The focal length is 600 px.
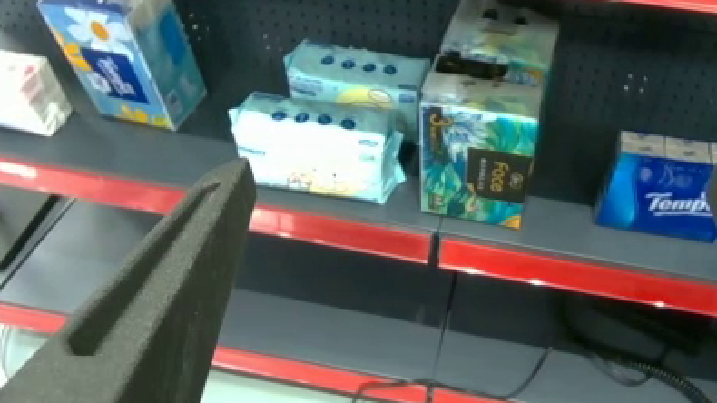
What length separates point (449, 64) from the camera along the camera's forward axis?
66.0 centimetres

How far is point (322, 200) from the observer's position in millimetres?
780

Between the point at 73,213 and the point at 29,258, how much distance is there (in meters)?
0.114

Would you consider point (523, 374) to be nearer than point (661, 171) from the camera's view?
No

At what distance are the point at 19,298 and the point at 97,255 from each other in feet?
0.450

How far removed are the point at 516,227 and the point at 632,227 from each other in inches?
5.76

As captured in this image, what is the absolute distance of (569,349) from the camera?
977 millimetres

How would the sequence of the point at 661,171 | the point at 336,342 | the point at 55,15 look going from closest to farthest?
the point at 661,171
the point at 55,15
the point at 336,342

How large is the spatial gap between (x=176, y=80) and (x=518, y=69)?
18.89 inches

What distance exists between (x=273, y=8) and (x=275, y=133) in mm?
247

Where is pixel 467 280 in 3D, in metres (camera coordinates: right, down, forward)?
(0.201, 0.146, 1.075)

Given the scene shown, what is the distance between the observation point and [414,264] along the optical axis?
43.43 inches

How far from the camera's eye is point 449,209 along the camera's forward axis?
0.741 m

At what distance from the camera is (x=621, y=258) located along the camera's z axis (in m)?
0.688

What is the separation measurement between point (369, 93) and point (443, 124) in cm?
17.9

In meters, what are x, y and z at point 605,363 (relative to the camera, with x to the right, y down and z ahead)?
(0.416, 0.275, 0.956)

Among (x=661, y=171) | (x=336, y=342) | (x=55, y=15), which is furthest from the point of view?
(x=336, y=342)

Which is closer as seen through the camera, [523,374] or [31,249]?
[523,374]

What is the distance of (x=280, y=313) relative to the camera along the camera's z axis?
1059 millimetres

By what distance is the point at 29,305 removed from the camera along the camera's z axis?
1.106 metres

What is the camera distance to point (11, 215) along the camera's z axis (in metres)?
1.371

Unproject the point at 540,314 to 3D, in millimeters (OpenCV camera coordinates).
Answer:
(321, 202, 1019)

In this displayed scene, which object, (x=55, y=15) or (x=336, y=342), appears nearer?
(x=55, y=15)
